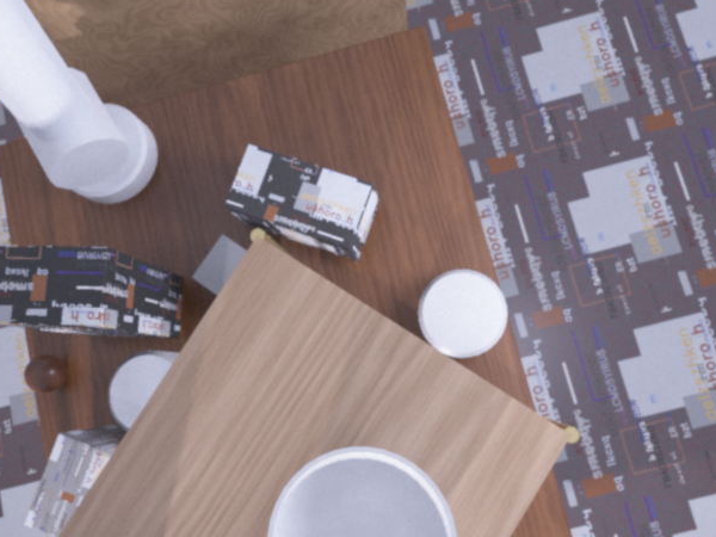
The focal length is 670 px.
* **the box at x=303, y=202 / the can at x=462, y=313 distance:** 185 millimeters
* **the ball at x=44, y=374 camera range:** 672 millimeters
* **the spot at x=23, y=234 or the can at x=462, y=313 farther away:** The spot at x=23, y=234
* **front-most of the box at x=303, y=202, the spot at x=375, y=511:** The spot at x=375, y=511
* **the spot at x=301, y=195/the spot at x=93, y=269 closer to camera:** The spot at x=93, y=269
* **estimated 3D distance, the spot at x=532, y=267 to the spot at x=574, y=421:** 362 millimeters
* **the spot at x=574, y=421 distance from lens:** 1501 millimeters
